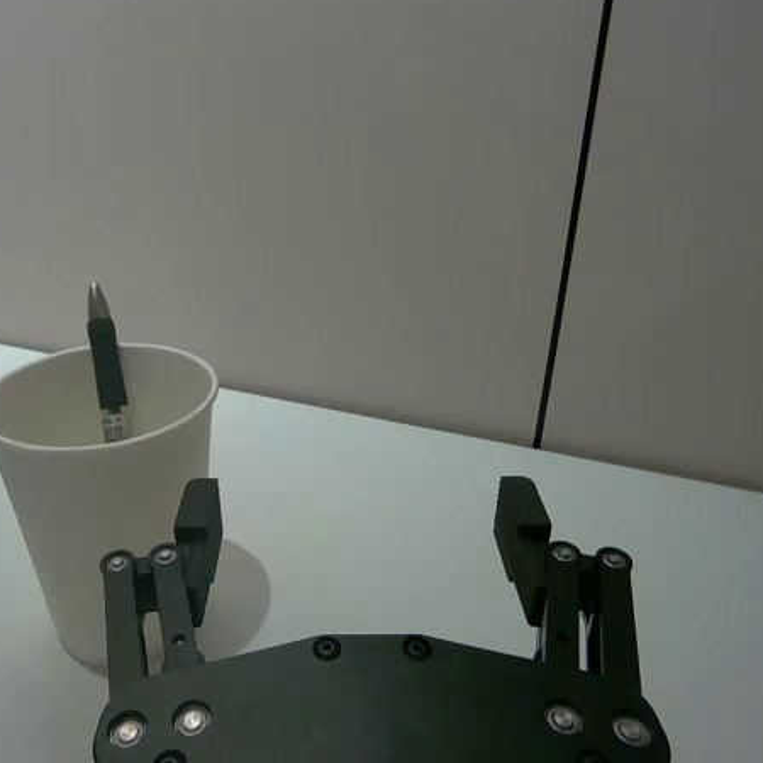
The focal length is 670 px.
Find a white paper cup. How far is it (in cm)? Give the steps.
Pixel: (89, 499)
Edge pixels: (23, 531), (208, 459)
Size in the image = sqrt((208 - 23)^2 + (531 - 459)^2) = 199 px
True size: about 7.1 cm
Depth = focal length * true size / size in the image = 670 * 7.1 / 199 = 23.9 cm
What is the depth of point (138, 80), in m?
0.438
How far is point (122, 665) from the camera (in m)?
0.131
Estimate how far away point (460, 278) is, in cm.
41.5
